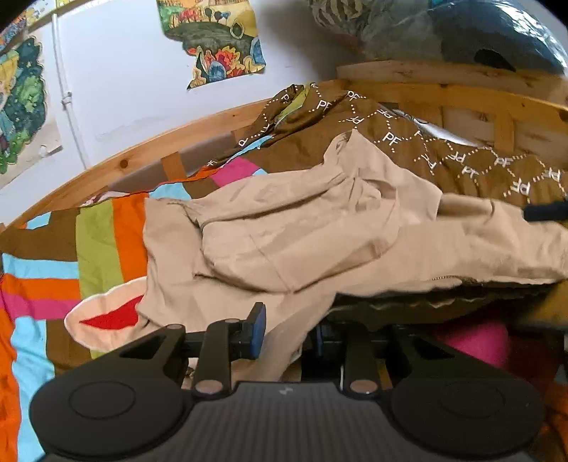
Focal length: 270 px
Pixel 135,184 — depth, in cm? 52.9 cm
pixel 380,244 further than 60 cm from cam no
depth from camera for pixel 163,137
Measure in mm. 522 mm
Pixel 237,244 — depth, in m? 0.341 m
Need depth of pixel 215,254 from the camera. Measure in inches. 13.0 in
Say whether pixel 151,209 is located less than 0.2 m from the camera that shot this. no
